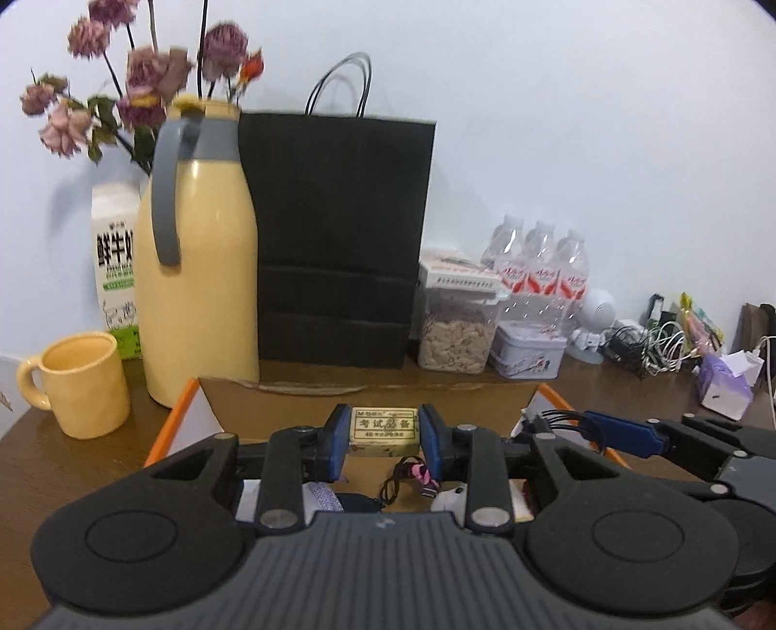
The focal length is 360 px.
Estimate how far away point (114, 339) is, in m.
0.296
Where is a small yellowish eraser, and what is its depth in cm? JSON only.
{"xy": [381, 432], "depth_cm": 13.7}
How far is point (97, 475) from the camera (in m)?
0.219
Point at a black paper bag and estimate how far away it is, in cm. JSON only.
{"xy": [338, 186], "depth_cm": 41.6}
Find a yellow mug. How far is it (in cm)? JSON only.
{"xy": [82, 372], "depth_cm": 23.7}
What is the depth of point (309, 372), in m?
0.459
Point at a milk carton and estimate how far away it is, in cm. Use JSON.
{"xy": [114, 202], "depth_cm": 34.0}
